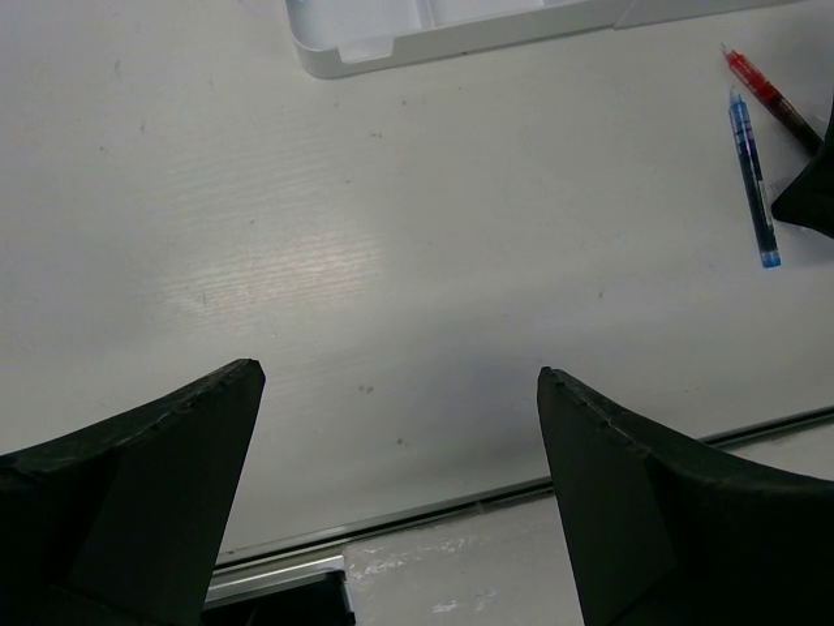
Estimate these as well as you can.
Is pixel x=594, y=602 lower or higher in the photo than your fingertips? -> lower
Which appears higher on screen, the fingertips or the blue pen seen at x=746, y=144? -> the blue pen seen at x=746, y=144
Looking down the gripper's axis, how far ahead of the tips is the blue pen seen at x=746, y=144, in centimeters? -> roughly 22.3cm
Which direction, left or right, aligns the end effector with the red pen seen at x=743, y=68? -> right
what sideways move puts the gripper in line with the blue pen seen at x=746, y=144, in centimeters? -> right: 22.3cm
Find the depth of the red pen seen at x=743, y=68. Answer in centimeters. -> roughly 33.1cm
